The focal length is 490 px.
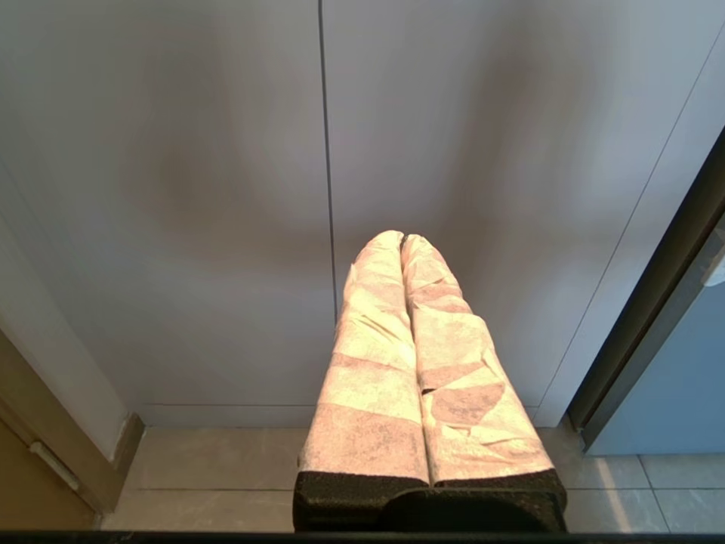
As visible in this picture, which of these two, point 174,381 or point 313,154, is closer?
point 313,154

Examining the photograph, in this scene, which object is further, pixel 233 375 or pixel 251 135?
pixel 233 375

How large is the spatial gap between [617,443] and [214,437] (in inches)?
37.99

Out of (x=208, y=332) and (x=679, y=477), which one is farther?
(x=679, y=477)

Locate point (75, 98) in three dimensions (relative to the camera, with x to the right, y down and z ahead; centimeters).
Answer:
(-36.4, -22.0, 61.9)

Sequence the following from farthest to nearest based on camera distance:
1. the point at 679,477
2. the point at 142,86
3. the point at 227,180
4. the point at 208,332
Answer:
1. the point at 679,477
2. the point at 208,332
3. the point at 227,180
4. the point at 142,86

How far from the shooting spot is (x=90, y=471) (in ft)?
3.339

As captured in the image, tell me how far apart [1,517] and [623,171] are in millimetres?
1105

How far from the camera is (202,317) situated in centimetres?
93.4

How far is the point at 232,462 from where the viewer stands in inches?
47.15

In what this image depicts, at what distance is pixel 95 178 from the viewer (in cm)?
70.5

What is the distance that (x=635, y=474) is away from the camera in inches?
45.48

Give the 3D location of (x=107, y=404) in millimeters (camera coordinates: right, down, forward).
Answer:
(-573, 296, 1095)

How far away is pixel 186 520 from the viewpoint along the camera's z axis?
1111 millimetres

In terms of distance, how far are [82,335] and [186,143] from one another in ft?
1.745

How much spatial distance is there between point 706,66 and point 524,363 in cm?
62.7

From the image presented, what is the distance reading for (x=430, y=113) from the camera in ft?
2.106

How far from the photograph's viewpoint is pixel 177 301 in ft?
2.953

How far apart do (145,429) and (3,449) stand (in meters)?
0.475

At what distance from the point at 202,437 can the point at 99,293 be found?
0.527 metres

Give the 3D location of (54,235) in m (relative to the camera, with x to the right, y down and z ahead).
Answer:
(-0.492, -0.059, 0.780)

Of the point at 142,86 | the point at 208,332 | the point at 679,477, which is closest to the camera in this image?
the point at 142,86

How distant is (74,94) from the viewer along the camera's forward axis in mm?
615
